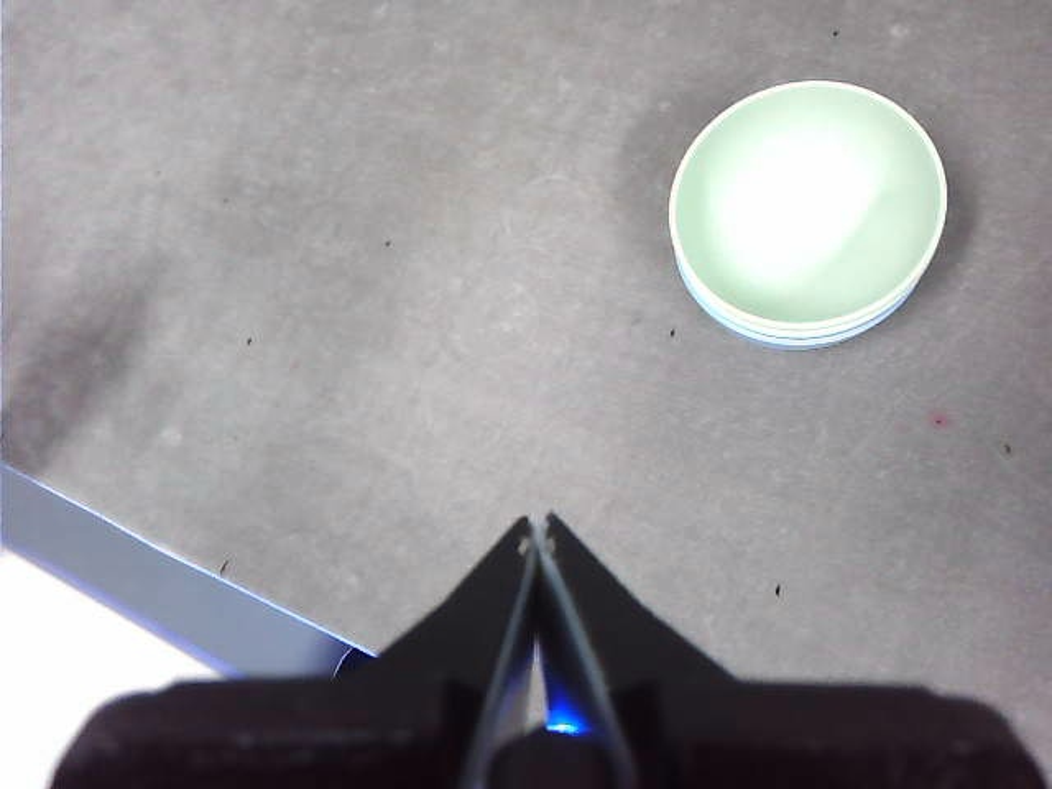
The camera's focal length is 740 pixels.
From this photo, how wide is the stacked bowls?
Looks like 13.6 cm.
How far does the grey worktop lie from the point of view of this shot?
Depth: 52.3 cm.
